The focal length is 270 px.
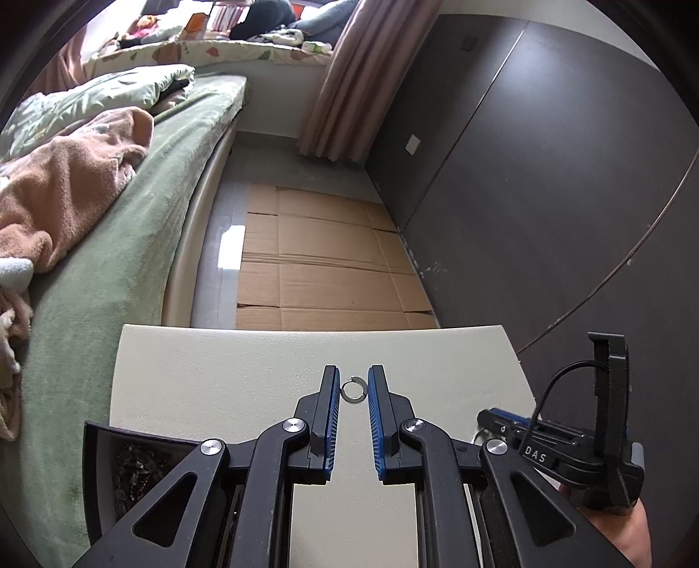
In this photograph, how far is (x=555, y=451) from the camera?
12.0 cm

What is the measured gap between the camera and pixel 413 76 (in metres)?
1.039

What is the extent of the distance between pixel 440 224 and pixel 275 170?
86.2 centimetres

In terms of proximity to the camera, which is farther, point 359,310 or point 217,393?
point 359,310

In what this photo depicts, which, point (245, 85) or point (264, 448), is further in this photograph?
point (245, 85)

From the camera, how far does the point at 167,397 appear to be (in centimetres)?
15.4

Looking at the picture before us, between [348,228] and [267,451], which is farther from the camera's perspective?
[348,228]

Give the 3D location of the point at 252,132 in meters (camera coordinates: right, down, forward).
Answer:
(-0.575, -0.994, 1.254)

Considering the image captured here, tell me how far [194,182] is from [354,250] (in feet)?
2.234

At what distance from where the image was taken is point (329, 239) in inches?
40.47

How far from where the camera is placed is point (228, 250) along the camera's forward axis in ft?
2.699

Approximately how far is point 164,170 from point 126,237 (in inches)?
6.52

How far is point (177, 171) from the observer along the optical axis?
12.88 inches

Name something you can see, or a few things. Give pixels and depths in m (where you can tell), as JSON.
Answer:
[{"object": "cream table", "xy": [219, 372], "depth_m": 0.182}, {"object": "dark wall", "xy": [546, 175], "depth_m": 0.527}, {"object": "small silver open ring", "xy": [352, 391]}, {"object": "black box", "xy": [131, 463]}, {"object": "green cover", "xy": [109, 245]}]

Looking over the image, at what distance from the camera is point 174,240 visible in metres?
0.341

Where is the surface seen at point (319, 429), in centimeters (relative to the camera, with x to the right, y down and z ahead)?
(-1.0, 3.8, 7.5)

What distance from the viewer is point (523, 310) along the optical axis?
2.068 feet

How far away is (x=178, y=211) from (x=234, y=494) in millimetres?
430
